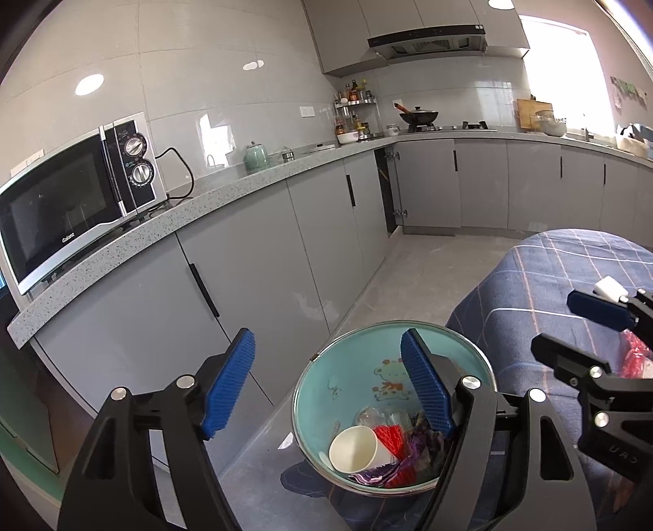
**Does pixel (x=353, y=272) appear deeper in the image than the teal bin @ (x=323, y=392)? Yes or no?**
yes

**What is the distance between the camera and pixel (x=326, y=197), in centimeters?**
94.0 centimeters

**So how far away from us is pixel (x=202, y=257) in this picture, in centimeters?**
52.9 centimeters

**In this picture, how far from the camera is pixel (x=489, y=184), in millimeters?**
1412 millimeters

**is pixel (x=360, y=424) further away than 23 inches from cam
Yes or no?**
no

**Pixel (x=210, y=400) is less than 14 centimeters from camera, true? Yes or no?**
yes

